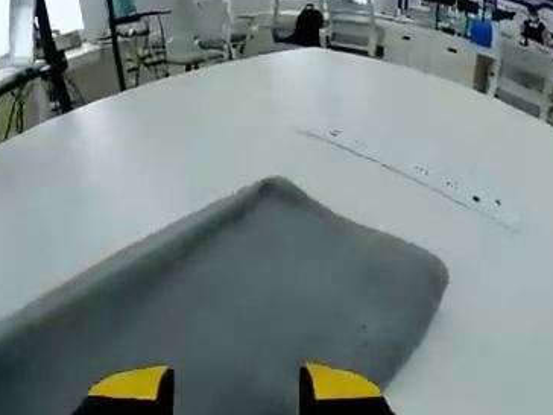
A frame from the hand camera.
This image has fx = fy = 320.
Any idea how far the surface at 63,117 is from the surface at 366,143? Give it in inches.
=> About 22.6 inches.
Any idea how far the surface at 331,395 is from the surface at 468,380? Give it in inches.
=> About 5.3 inches.
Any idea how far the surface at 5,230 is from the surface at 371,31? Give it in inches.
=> About 109.5 inches.
